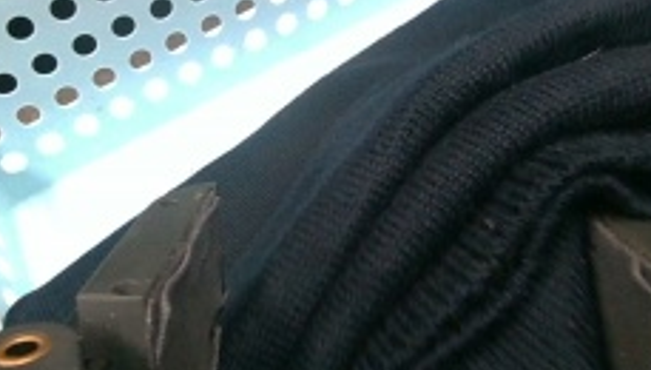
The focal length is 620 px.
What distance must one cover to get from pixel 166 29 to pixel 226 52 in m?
0.028

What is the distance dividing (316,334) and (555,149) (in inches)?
1.72

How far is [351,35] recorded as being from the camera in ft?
0.907

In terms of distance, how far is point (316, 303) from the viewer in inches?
3.35

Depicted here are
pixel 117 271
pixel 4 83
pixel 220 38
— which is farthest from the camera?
pixel 220 38

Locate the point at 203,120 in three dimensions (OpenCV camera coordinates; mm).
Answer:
(-51, -27, 260)

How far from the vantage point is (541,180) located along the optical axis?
0.089 meters

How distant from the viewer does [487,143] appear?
9.0 cm

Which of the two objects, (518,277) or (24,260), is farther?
(24,260)

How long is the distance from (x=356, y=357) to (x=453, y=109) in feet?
0.128

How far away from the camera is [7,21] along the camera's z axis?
201 millimetres

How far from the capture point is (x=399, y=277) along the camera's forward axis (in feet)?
0.276

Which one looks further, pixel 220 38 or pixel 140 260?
pixel 220 38

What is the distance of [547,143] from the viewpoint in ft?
0.298

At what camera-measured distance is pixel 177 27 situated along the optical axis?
0.764 ft

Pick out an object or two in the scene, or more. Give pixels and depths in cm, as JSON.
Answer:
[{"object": "dark knit garment", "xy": [527, 200], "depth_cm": 8.8}]

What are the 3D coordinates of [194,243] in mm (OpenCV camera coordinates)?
(-17, 8, 83)

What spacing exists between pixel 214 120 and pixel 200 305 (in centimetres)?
18.4
